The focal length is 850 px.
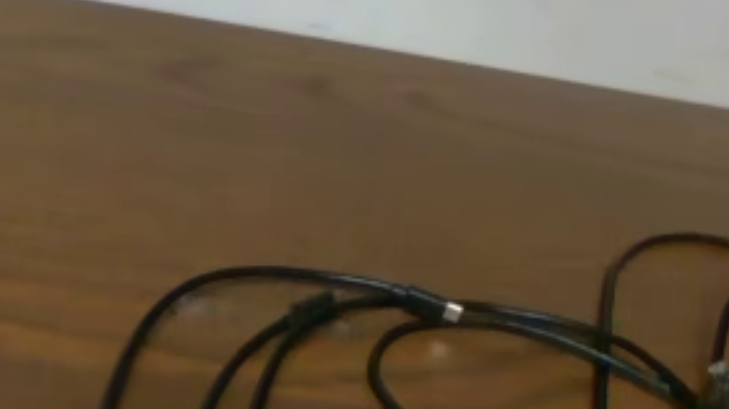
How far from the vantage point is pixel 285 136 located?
49.3 centimetres

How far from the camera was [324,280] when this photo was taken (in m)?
0.39

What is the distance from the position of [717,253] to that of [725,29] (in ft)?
0.78

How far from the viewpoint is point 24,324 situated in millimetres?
321

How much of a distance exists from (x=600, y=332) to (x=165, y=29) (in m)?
0.34

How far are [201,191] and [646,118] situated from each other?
37.1 cm

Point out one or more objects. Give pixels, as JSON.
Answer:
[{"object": "black cables", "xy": [311, 311]}]

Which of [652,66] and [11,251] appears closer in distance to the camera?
[11,251]

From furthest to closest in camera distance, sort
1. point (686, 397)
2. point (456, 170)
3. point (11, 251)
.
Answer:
point (456, 170) → point (686, 397) → point (11, 251)

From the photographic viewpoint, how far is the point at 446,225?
458 mm

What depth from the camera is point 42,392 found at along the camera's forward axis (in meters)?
0.30

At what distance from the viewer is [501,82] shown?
641 millimetres

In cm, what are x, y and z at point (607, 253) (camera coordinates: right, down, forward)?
(12.9, 2.6, 47.9)

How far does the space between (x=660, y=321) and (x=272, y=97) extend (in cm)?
25.1

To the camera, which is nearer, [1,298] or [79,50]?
[1,298]

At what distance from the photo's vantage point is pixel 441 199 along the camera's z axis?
1.576ft

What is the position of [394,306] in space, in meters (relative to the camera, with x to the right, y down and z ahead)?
(0.012, 0.045, 0.391)

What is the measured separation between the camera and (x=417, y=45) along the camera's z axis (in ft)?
2.10
